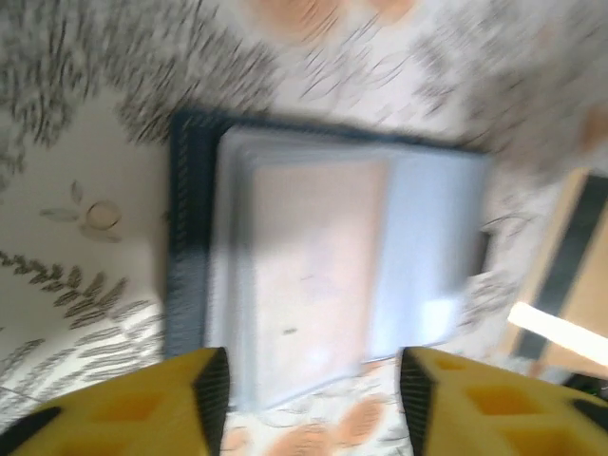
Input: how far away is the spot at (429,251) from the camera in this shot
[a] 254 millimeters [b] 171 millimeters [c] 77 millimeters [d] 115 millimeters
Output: [b]
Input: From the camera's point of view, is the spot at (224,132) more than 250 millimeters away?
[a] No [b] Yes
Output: [a]
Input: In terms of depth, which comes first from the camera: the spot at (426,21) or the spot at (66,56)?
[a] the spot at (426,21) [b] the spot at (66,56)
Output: [b]
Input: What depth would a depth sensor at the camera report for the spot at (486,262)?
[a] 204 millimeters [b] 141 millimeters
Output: [a]
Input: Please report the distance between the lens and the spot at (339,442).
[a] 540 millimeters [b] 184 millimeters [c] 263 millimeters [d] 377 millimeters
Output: [b]
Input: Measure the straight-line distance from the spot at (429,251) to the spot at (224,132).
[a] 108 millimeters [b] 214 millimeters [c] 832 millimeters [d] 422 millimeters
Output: [a]
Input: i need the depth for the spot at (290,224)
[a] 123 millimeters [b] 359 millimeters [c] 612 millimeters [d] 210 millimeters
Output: [a]
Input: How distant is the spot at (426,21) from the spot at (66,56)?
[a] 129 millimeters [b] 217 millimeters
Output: [a]
